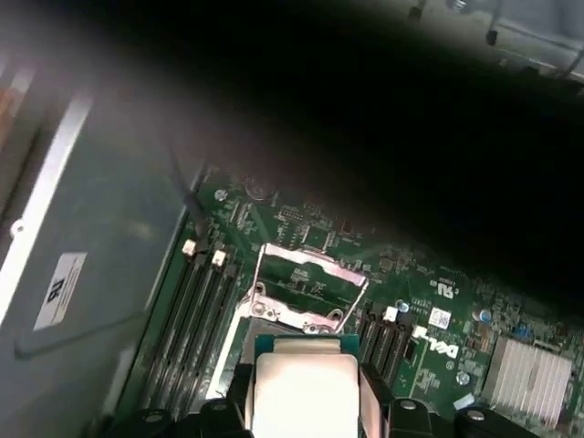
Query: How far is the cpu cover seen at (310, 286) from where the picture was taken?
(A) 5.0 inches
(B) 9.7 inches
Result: (B) 9.7 inches
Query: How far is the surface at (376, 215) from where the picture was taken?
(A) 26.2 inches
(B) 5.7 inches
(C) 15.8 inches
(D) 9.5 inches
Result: (D) 9.5 inches
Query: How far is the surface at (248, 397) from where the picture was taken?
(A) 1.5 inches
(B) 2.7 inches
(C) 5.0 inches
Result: (C) 5.0 inches
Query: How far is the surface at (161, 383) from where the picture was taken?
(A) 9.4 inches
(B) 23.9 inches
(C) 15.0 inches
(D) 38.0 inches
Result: (A) 9.4 inches
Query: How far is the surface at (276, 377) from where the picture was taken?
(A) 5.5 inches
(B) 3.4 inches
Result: (A) 5.5 inches
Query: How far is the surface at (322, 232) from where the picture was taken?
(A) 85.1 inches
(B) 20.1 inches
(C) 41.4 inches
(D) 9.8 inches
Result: (D) 9.8 inches
